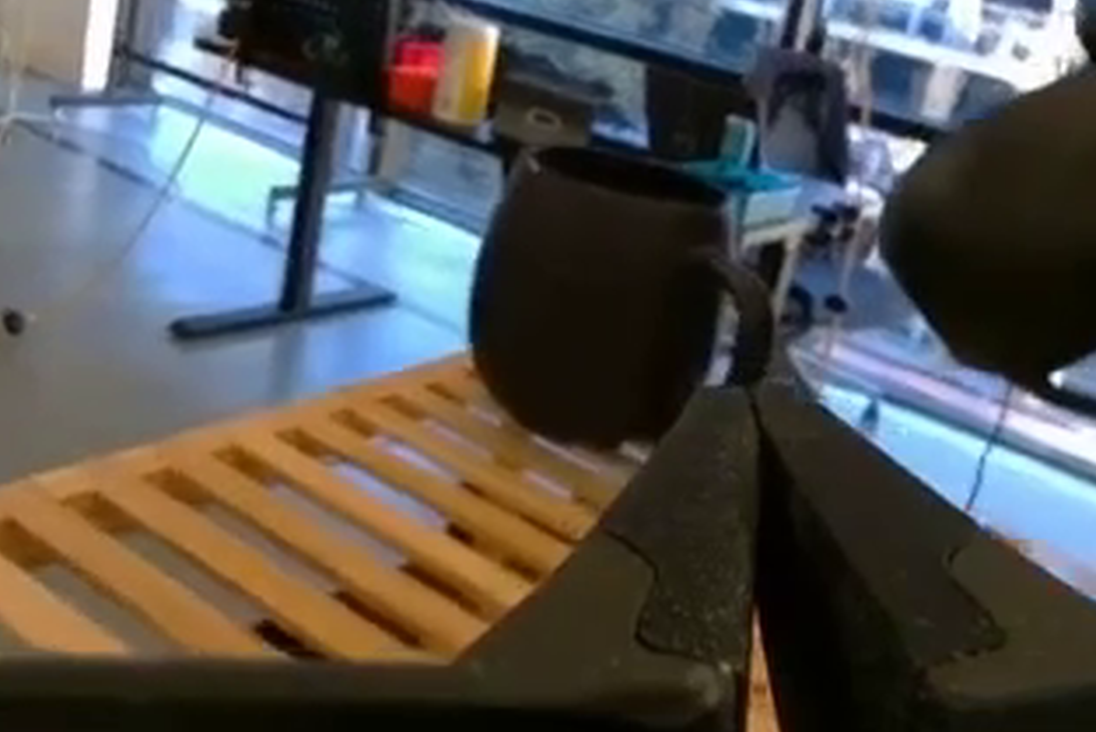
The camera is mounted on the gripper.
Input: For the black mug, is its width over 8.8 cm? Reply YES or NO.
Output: YES
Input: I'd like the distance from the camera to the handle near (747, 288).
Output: 42 cm
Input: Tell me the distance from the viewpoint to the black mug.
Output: 43 cm
